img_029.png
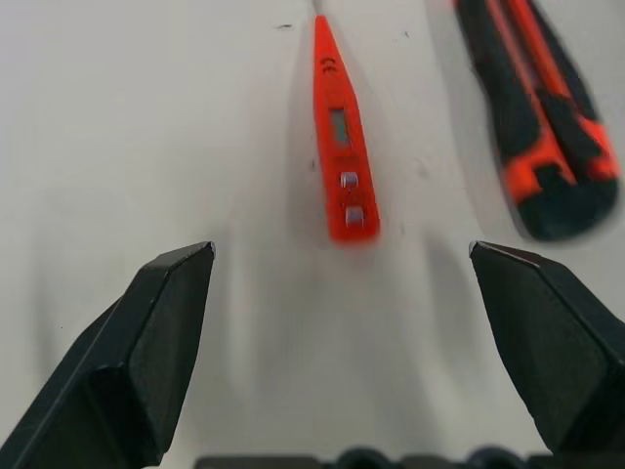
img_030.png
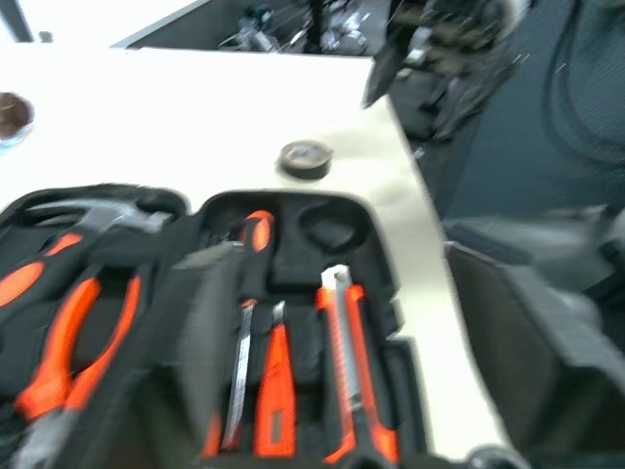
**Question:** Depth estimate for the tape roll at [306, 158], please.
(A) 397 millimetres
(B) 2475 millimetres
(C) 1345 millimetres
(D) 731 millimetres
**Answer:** (A) 397 millimetres

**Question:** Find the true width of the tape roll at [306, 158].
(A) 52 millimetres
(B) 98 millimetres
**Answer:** (A) 52 millimetres

